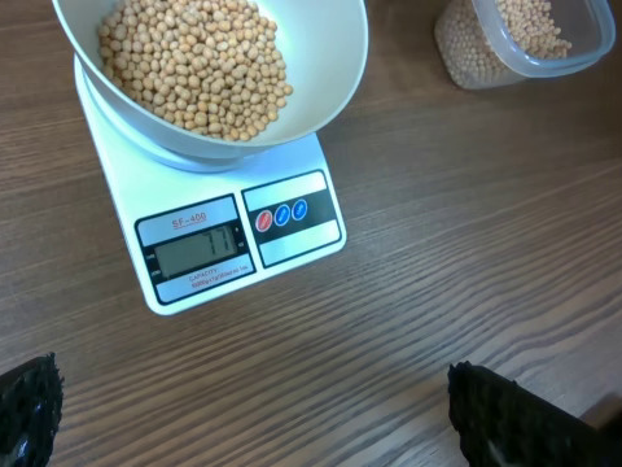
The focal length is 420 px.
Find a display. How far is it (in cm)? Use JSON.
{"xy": [191, 252], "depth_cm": 26.9}
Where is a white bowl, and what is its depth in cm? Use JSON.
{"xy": [323, 25], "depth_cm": 26.5}
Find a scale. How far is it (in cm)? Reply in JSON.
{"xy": [231, 219], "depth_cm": 27.9}
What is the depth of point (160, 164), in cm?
26.3
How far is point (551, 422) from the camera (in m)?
0.067
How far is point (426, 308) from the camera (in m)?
0.347
